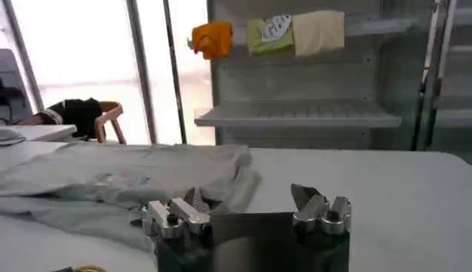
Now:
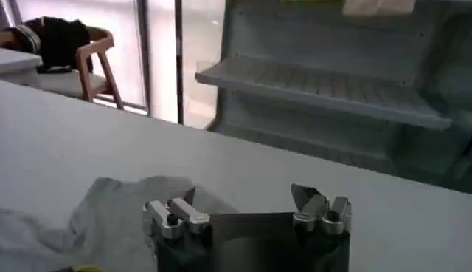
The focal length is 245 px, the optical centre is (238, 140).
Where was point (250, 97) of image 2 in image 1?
[243, 133]
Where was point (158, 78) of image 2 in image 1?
[163, 134]
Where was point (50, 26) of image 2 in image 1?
[70, 106]
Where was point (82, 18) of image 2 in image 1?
[95, 96]
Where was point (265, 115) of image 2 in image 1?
[259, 147]
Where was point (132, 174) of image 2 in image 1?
[163, 171]
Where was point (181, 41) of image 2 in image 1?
[180, 98]
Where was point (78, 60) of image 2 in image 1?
[96, 128]
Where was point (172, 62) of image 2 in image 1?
[174, 117]
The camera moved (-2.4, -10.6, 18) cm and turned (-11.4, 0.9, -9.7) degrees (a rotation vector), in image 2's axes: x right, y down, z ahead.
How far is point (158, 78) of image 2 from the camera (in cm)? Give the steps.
In image 1: (163, 134)
Lens distortion: small
Without the rotation = (163, 134) rotated by (11.4, -0.9, 9.7) degrees = (163, 71)
Shift in y = 71 - 78 = -7 px, too small to triangulate
Estimated depth ~ 177.5 cm
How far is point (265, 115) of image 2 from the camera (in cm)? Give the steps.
In image 1: (259, 147)
Lens distortion: small
Without the rotation = (259, 147) rotated by (11.4, -0.9, 9.7) degrees = (258, 101)
Shift in y = 101 - 115 = -14 px
Pixels from centre = 101 - 140 = -39 px
Depth = (focal length * move down - pixels from centre * move ahead) / shift = (245 * (-10.6) - (-39) * 18) / (-14) = (-2597 - (-702)) / (-14) = -1895 / (-14) = 135.4 cm
